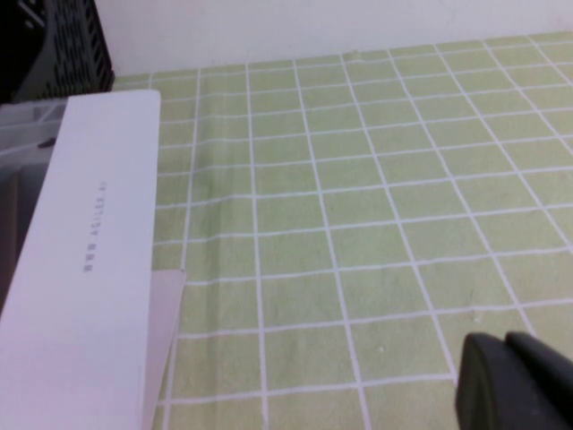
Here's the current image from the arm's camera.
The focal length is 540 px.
Nearer to camera: the flat book at [81, 268], or the spot at pixel [523, 165]?
(a) the spot at pixel [523, 165]
(b) the flat book at [81, 268]
(b) the flat book at [81, 268]

Tell me how far into the scene the spot at pixel [368, 402] sits, measured from the camera.
(a) 14.5 cm
(b) 24.0 cm
(b) 24.0 cm

Need depth of the spot at pixel [178, 318] from the camera.
(a) 104.7 cm
(b) 202.5 cm
(c) 27.9 cm
(d) 54.1 cm
(c) 27.9 cm

Roughly how far is the flat book at [81, 268] from the spot at pixel [523, 165] in the actual scene?
(a) 12.0 cm
(b) 18.5 cm
(c) 28.6 cm
(c) 28.6 cm

I need to know which is nearer the camera, the spot at pixel [348, 90] or the spot at pixel [144, 145].
(a) the spot at pixel [144, 145]
(b) the spot at pixel [348, 90]
(a) the spot at pixel [144, 145]

Estimate the distance between the camera and the spot at pixel [375, 252].
(a) 19.4 cm
(b) 47.9 cm
(c) 30.4 cm
(d) 12.3 cm
(c) 30.4 cm

If I'm looking through this camera, how far away is the spot at pixel [282, 103]?
(a) 189.5 cm
(b) 89.6 cm
(c) 42.4 cm
(c) 42.4 cm

